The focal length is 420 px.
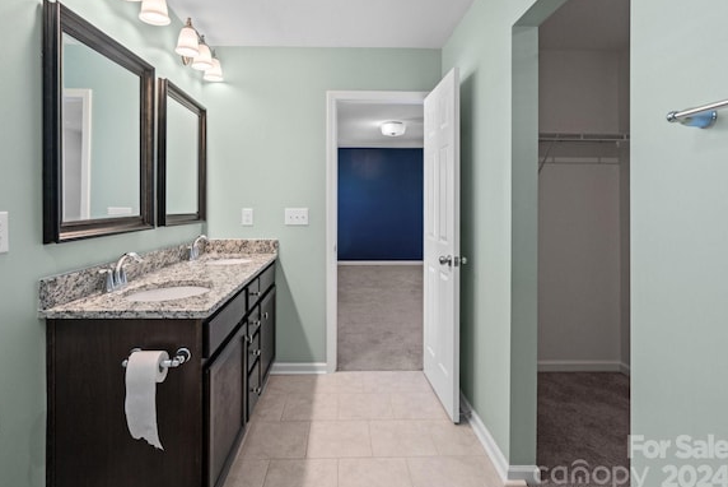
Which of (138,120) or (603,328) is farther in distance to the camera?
(603,328)

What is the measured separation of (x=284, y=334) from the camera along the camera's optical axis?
10.2 ft

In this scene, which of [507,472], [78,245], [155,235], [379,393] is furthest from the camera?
[379,393]

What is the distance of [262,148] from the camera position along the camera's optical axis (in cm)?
307

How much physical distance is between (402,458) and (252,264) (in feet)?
4.34

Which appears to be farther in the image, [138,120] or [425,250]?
[425,250]

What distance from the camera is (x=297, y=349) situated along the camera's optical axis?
3.12 meters

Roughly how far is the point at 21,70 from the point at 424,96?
2.43 metres

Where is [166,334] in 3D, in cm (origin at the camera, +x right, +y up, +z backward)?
(-67, -31, -141)

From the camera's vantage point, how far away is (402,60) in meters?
3.09

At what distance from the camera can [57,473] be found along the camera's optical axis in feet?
4.66

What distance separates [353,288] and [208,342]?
4.92m

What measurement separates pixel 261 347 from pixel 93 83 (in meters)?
1.59

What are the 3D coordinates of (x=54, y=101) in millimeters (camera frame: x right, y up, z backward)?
(-1045, 478, -1387)

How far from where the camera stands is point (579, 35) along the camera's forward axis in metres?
2.77

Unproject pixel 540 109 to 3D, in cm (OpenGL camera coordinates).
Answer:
(125, 96, -305)

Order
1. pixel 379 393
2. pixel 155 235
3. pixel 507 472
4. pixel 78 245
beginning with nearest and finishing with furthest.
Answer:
pixel 78 245, pixel 507 472, pixel 155 235, pixel 379 393

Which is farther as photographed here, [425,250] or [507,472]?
[425,250]

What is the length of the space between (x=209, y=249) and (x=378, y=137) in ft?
15.5

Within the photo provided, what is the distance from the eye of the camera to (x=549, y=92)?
3055 mm

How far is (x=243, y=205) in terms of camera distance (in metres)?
3.08

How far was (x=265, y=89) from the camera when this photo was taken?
305 cm

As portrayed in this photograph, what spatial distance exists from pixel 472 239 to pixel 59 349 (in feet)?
6.48
